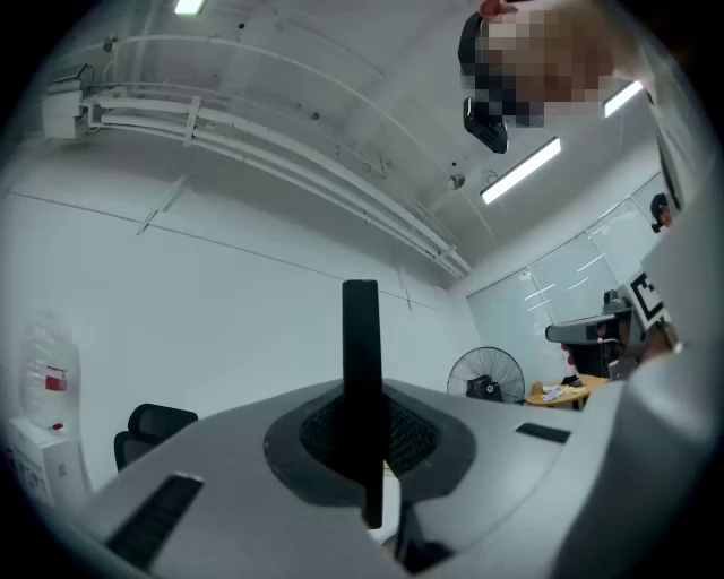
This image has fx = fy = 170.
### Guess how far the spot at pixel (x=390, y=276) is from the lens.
About 2.01 m.

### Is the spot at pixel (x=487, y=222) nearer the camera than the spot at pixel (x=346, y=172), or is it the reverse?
The spot at pixel (x=346, y=172).

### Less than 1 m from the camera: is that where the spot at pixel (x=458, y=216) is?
No.

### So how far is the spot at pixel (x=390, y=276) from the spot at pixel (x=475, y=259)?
About 1.79 m.

